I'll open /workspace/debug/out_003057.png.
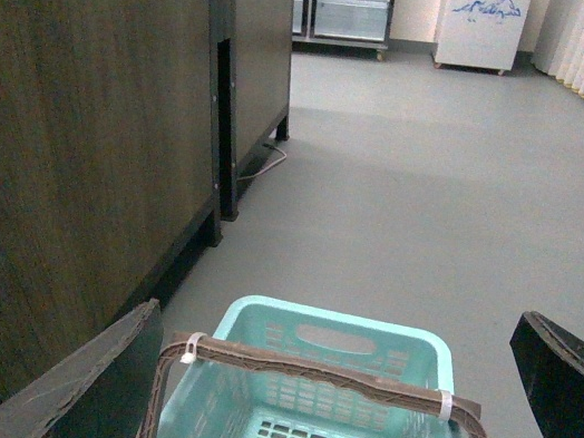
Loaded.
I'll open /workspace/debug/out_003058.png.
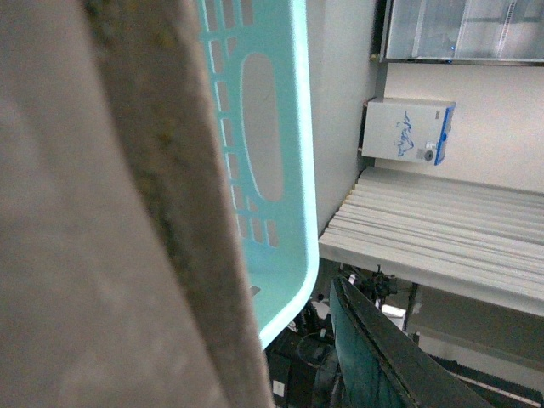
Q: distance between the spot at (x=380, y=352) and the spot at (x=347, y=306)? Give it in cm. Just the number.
1.6
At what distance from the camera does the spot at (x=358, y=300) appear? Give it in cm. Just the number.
8.6
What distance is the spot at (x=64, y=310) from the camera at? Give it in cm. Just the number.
8.3
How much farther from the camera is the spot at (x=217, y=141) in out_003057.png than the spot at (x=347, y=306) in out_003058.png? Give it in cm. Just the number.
92.1
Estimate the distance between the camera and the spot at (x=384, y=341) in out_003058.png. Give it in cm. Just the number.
7.3
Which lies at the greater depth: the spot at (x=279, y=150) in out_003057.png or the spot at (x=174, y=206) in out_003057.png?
spot at (x=279, y=150) in out_003057.png
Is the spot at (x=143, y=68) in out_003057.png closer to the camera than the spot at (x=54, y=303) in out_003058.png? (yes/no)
no
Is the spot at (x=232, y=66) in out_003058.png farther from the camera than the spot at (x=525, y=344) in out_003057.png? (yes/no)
yes
